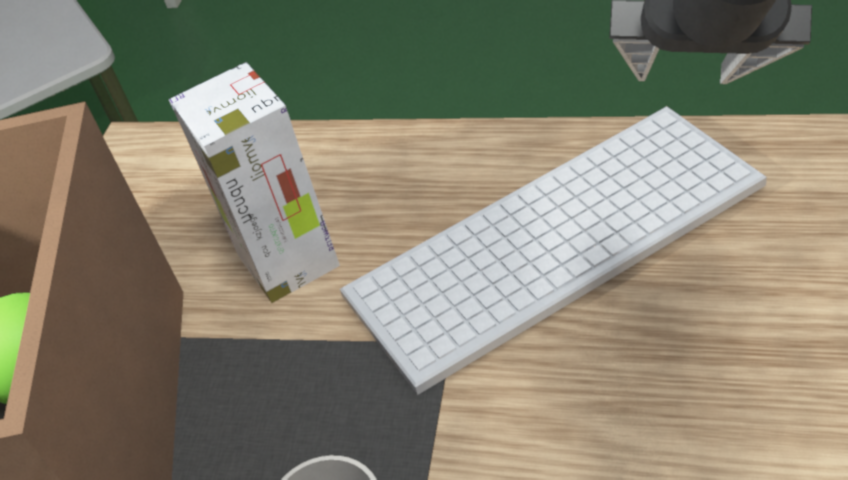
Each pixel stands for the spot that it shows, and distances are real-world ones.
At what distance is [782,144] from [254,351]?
506mm

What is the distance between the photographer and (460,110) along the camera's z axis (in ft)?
8.083

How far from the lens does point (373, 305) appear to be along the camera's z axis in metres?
0.851

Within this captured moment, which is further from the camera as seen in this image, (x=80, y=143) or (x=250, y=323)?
(x=250, y=323)

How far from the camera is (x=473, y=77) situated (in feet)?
8.350

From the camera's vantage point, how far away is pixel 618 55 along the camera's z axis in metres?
2.506

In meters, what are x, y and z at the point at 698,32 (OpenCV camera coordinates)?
(0.137, -0.104, 0.511)

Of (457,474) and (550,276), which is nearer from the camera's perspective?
(457,474)

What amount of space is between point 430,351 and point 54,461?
313 millimetres

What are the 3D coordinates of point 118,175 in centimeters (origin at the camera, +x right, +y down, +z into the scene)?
(-24.2, -5.1, 81.1)

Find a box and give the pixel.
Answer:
(257,179)

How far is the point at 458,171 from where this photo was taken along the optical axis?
97.8 centimetres

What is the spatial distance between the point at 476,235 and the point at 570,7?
1920 mm

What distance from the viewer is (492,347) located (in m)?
0.815

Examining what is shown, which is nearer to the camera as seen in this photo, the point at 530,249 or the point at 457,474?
the point at 457,474

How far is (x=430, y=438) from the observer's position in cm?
77.2

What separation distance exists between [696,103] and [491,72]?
512 millimetres

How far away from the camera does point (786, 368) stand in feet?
2.505
